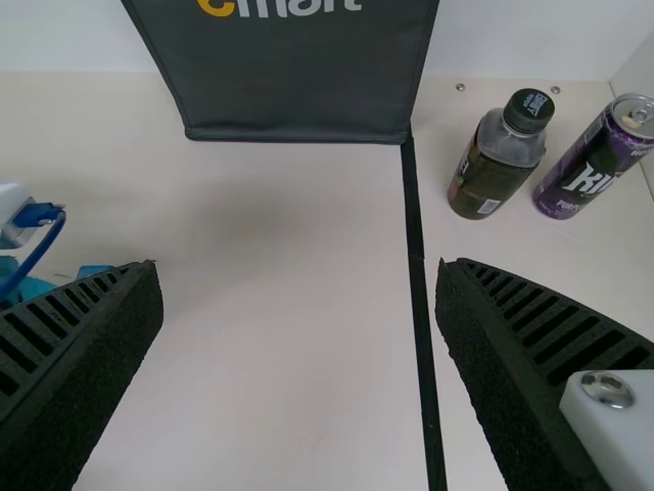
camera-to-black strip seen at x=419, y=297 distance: 452 mm
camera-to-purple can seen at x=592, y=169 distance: 407 mm
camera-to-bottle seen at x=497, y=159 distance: 388 mm
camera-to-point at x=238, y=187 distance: 511 mm
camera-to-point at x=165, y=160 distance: 528 mm
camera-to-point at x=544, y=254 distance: 477 mm
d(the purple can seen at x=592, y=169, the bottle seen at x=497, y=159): 109 mm
